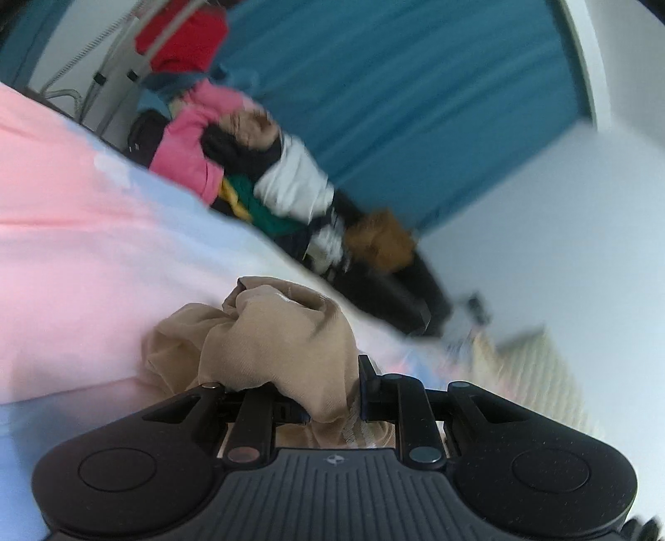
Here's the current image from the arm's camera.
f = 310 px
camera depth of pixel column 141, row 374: 9.0 inches
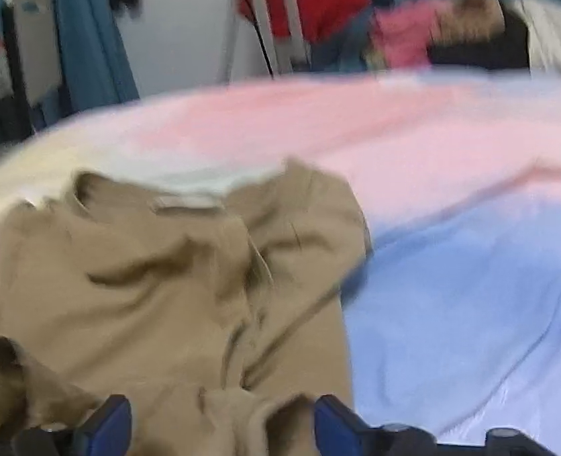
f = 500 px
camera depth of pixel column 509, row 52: 41.8 inches
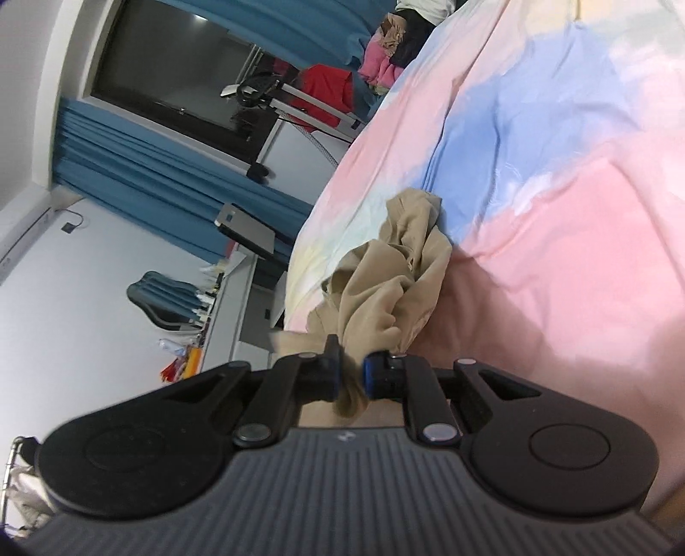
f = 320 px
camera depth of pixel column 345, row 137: 50.7 inches
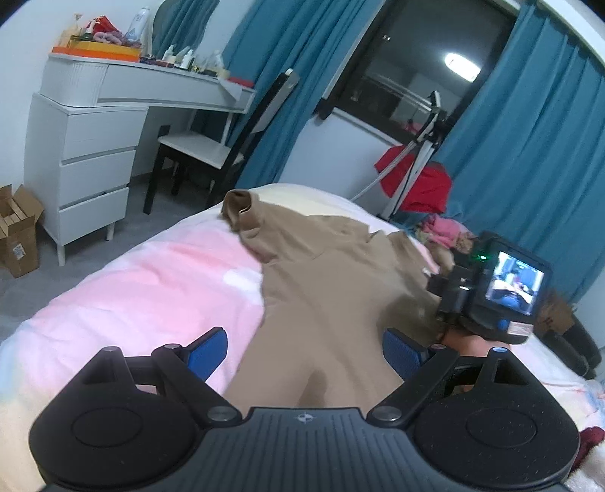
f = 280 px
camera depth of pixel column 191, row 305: 9.1 inches
